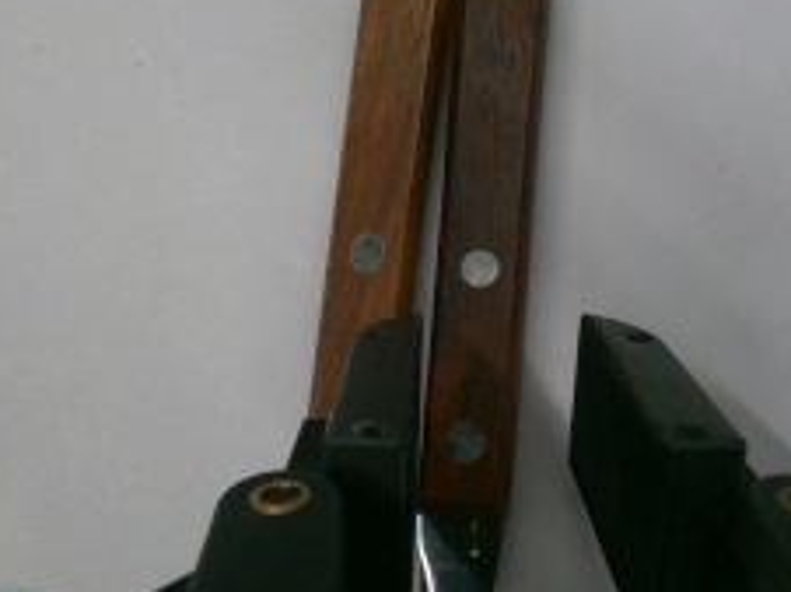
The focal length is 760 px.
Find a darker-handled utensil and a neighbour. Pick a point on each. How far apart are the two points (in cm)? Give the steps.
Darker-handled utensil: at (484, 211), depth ≈ 11.9 cm
Neighbour: at (383, 162), depth ≈ 12.4 cm
Difference across the image ≈ 1.8 cm
Depth difference = 12.4 - 11.9 = 0.5 cm
Distance = √(difference across the image² + depth difference²) = √(1.8² + 0.5²) = 1.9 cm
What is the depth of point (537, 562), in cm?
11.3
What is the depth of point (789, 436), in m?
0.113
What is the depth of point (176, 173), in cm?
14.0
